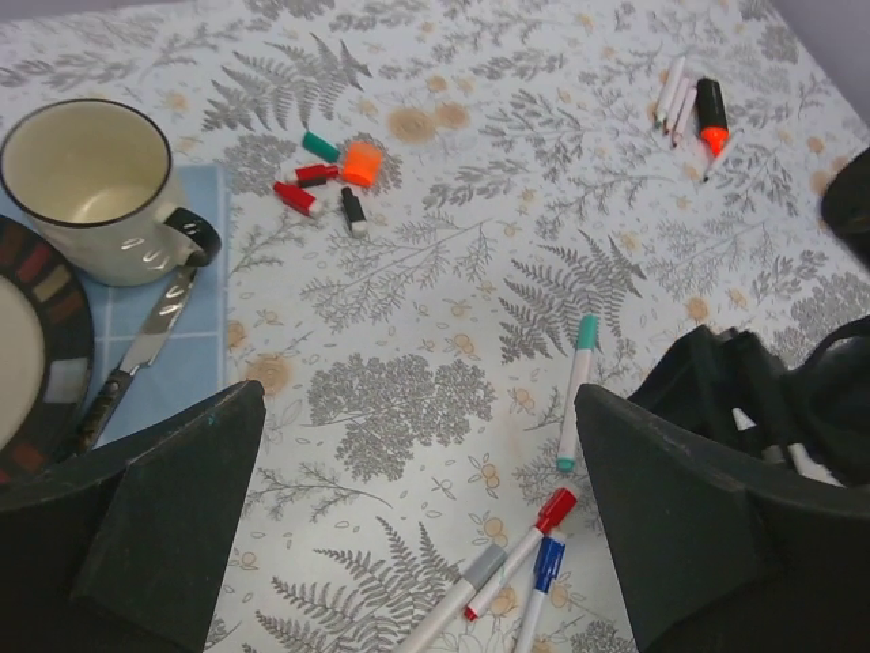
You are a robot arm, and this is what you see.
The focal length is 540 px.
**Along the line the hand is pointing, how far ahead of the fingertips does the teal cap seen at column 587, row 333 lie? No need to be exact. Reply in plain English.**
Ignoring sideways offset, the teal cap seen at column 587, row 333 is ahead of the fingertips along the gripper's pointing direction by 181 mm.

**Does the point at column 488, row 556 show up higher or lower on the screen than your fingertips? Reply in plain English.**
The point at column 488, row 556 is lower in the 2D image.

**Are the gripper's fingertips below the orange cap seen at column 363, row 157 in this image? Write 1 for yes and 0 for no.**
1.

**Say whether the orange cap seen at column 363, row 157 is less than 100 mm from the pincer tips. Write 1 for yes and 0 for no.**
0

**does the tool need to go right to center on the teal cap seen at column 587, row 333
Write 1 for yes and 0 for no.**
1

